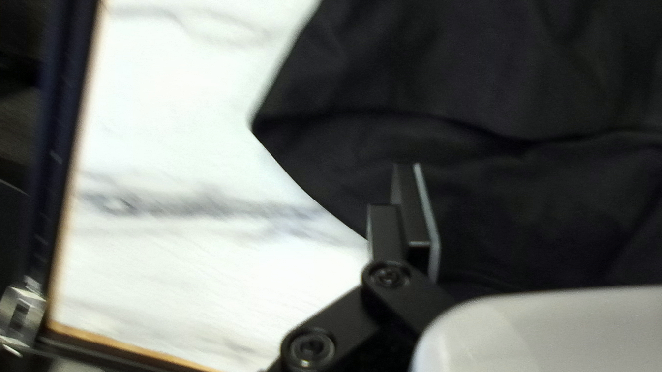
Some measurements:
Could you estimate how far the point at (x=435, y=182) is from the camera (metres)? Around 0.272m.
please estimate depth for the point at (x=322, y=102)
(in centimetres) Its depth is about 24.5cm.
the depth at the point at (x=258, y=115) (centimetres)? Around 24.5cm.
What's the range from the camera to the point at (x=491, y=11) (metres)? Estimated at 0.240m.
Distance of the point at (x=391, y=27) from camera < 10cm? No
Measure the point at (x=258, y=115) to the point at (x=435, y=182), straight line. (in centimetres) Roughly 9.8cm in a straight line.
